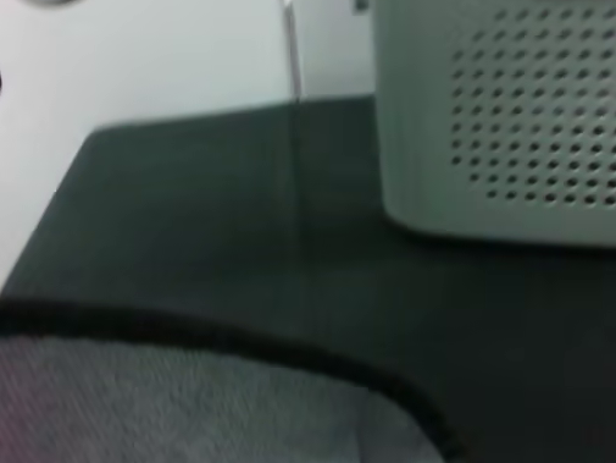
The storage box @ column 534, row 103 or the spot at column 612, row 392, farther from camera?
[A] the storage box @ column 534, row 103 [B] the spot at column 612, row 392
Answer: A
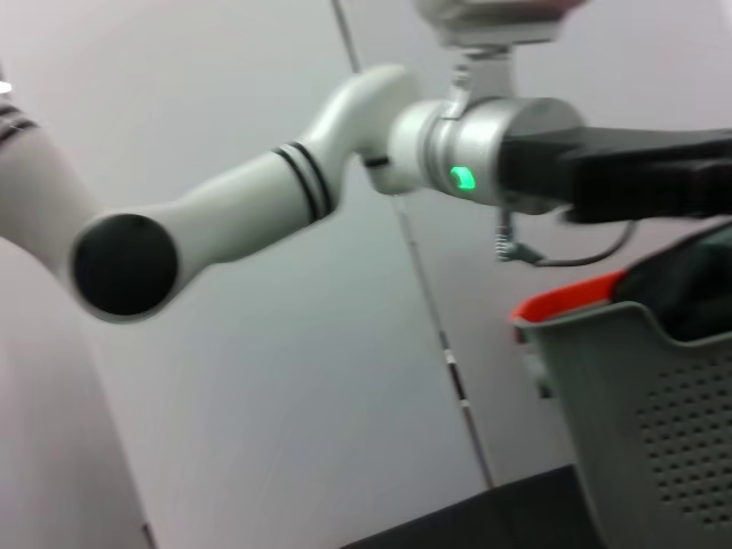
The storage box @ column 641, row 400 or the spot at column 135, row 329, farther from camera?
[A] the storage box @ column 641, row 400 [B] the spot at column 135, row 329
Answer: B
